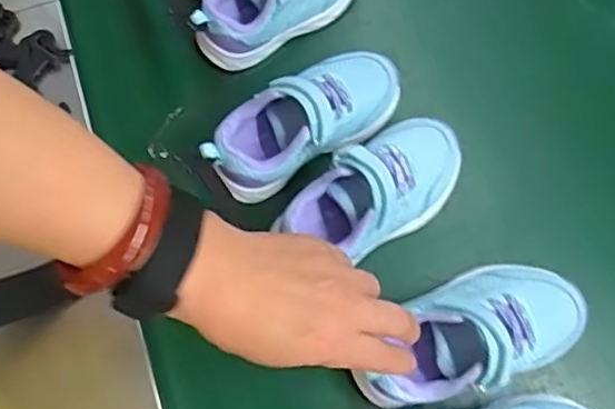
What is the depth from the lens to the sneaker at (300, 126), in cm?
49.6
